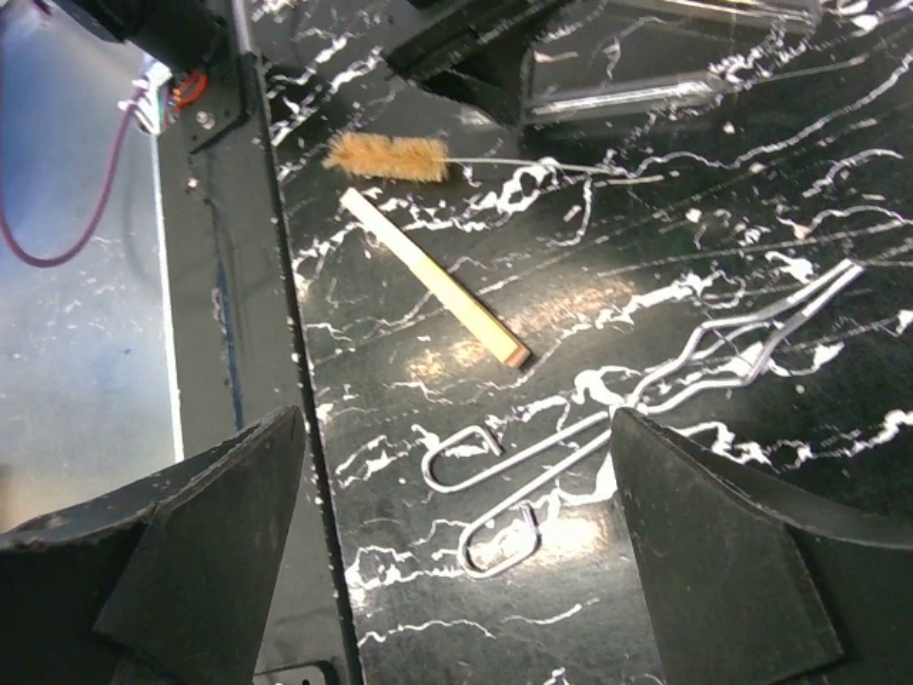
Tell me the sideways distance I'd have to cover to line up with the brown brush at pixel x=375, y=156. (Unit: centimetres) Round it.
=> Approximately 5 cm to the left.
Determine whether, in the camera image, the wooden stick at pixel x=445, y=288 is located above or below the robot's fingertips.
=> The wooden stick at pixel x=445, y=288 appears above the robot's fingertips in the camera image.
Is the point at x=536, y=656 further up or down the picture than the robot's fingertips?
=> The point at x=536, y=656 is further down in the picture.
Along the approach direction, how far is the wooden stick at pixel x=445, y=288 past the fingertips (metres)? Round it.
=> 0.15 m from the fingertips.
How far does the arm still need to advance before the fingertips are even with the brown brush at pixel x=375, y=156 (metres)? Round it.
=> Around 0.25 m to go.
